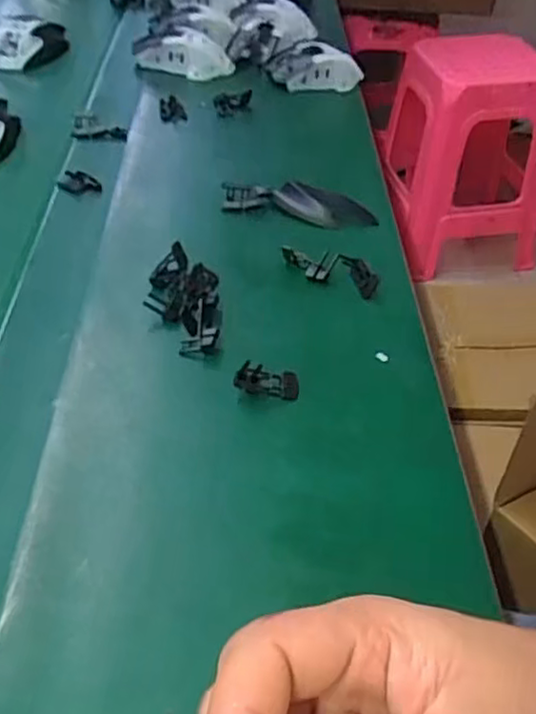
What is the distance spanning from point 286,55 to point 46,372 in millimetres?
518

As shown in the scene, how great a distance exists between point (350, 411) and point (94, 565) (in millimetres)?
189

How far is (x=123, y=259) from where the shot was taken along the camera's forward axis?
525 mm

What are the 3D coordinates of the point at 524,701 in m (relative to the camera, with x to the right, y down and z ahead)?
(0.069, 0.093, 0.169)

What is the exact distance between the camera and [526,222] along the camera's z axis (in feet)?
5.597

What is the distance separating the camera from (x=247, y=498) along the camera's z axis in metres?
0.379

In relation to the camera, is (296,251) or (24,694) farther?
(296,251)

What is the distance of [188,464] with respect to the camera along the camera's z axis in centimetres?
39.6

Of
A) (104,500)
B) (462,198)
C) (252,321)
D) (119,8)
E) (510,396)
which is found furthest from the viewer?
(462,198)

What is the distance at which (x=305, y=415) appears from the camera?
1.418ft

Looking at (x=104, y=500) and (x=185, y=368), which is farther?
(x=185, y=368)

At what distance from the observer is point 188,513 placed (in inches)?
14.48

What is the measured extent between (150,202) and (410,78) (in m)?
1.182

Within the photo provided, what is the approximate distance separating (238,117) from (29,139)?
20.8 cm

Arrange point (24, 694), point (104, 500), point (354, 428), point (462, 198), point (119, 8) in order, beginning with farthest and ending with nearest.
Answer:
point (462, 198) → point (119, 8) → point (354, 428) → point (104, 500) → point (24, 694)

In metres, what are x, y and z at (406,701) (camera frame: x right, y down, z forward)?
(0.040, 0.098, 0.180)

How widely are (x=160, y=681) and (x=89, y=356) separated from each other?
225mm

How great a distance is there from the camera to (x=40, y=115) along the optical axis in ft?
2.489

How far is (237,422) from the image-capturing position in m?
0.426

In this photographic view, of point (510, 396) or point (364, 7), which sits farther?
point (364, 7)

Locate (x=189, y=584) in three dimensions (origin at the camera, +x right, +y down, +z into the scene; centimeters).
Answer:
(-4.0, 11.6, 33.3)

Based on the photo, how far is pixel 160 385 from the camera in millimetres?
442

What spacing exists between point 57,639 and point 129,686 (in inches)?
1.66
